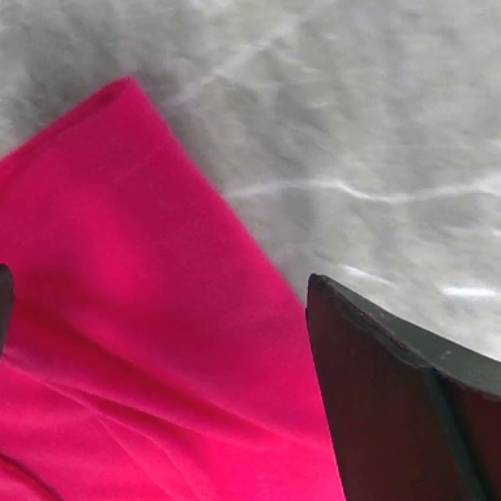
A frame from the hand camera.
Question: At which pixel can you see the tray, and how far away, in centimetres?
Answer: I can't find the tray in this picture.

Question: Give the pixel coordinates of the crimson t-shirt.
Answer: x=141, y=337

